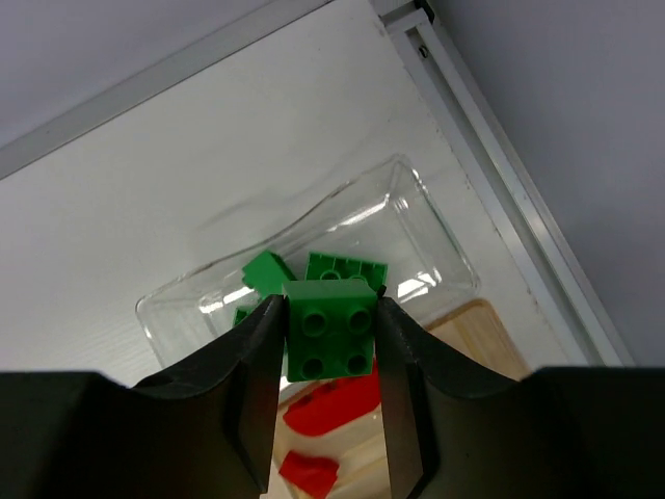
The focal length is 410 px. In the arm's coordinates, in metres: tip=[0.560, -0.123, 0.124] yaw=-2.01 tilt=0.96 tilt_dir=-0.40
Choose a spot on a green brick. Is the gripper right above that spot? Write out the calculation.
Green brick: pixel (330, 331)
Where the gripper would land: (328, 305)
Error right in the image ≈ 0.002 m
Error up in the image ≈ -0.008 m
Image right, in the arm's axes = (cos(yaw), sin(yaw)) = (cos(-2.01), sin(-2.01)) = (-0.425, -0.905)
Image up, in the arm's axes = (-sin(yaw), cos(yaw)) = (0.905, -0.425)
Move = error right × image right + error up × image up = 0.002 × (-0.425, -0.905) + (-0.008) × (0.905, -0.425) = (-0.008, 0.002) m
Target = tip + move = (0.560, -0.123) + (-0.008, 0.002) = (0.552, -0.121) m
Distance to move = √((-0.008)² + 0.002²) = 0.008 m
Lined up (within 0.02 m)? 0.008 < 0.02, so yes
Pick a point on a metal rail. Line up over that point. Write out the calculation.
Metal rail: pixel (500, 177)
Where the gripper would land: (328, 305)
Error right in the image ≈ 0.110 m
Error up in the image ≈ 0.084 m
Image right, in the arm's axes = (cos(yaw), sin(yaw)) = (cos(-2.01), sin(-2.01)) = (-0.425, -0.905)
Image up, in the arm's axes = (-sin(yaw), cos(yaw)) = (0.905, -0.425)
Move = error right × image right + error up × image up = 0.110 × (-0.425, -0.905) + 0.084 × (0.905, -0.425) = (0.029, -0.135) m
Target = tip + move = (0.560, -0.123) + (0.029, -0.135) = (0.589, -0.258) m
Distance to move = √(0.029² + (-0.135)²) = 0.138 m
Lined up to begin with (within 0.02 m)? 0.138 ≥ 0.02, so no
